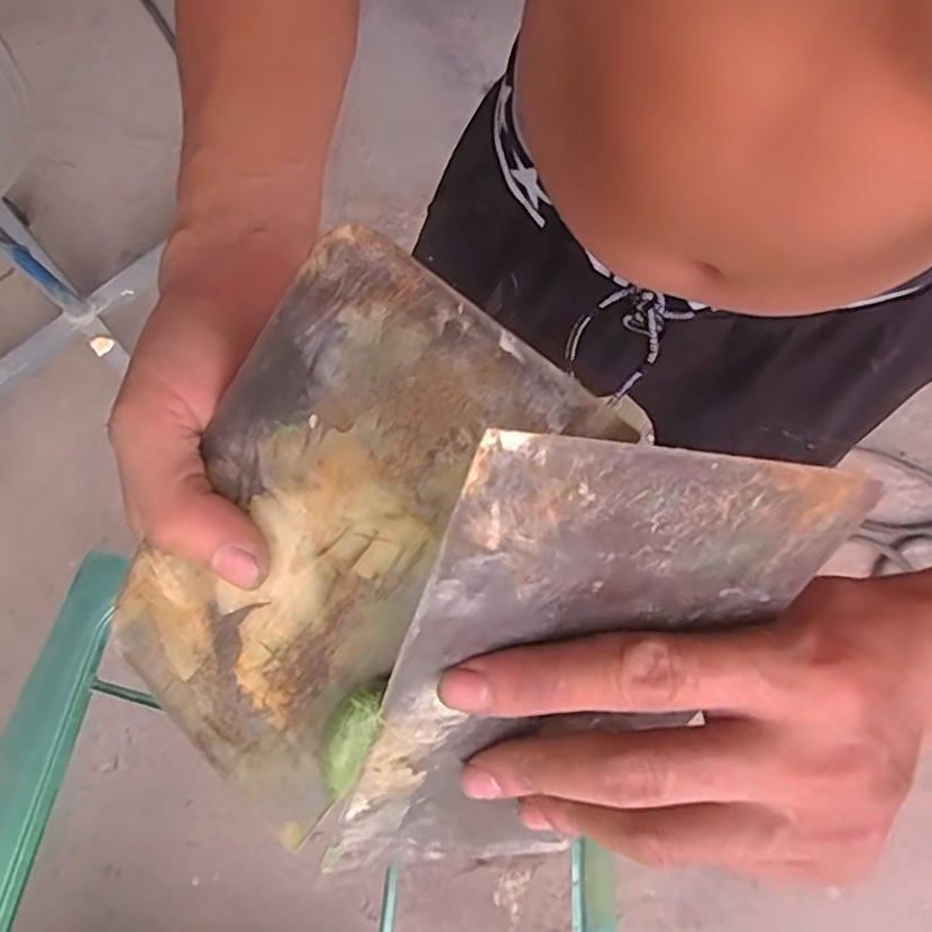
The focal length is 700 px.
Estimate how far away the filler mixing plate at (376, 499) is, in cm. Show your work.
Endpoints: (500, 325), (168, 715)
True size ≈ 15.2 cm
Size in pixels = √((500 - 168)² + (715 - 325)²) = 512 px
Distance from the camera = focal length × true size / size in pixels = 700 × 15.2 / 512 = 20.8 cm
